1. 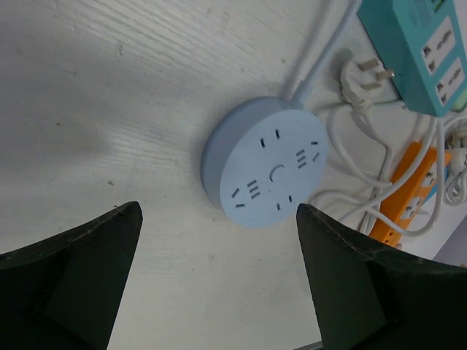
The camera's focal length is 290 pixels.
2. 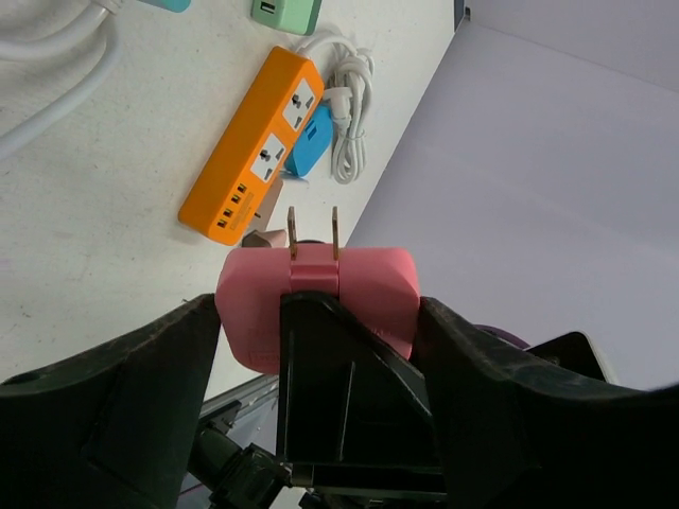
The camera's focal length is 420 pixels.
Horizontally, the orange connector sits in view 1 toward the right.
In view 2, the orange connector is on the left.
